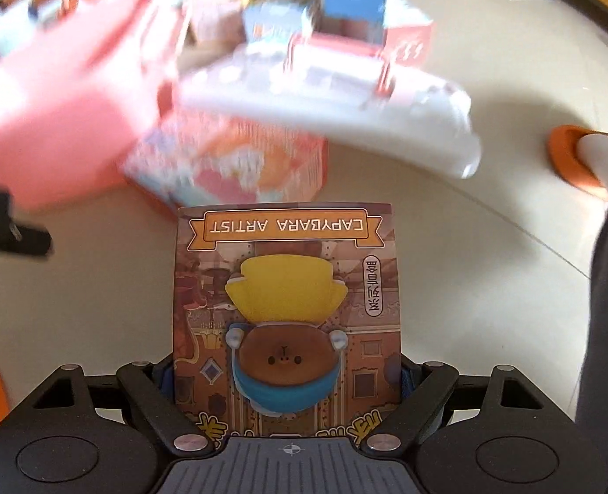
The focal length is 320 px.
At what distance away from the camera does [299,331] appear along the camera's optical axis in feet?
0.32

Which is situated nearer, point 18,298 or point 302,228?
point 302,228

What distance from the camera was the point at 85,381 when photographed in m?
0.07

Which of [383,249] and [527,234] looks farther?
[527,234]

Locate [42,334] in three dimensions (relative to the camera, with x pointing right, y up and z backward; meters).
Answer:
(-0.321, -0.103, -0.297)

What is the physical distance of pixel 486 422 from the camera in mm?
56

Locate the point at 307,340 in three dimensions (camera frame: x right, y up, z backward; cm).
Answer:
(0.1, -2.8, -9.7)

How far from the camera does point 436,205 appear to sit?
331 mm

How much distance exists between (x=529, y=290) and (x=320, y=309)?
0.31 m

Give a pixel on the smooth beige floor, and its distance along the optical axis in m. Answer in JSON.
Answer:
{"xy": [457, 279], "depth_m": 0.305}

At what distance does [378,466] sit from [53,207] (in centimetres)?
47.9

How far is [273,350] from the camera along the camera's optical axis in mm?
96

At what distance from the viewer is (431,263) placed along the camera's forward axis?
0.31 m

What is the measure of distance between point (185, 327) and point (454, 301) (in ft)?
0.91

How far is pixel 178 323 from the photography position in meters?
0.10

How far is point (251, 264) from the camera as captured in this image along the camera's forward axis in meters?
0.10

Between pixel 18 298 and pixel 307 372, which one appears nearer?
pixel 307 372

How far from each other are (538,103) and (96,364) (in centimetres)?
72.5
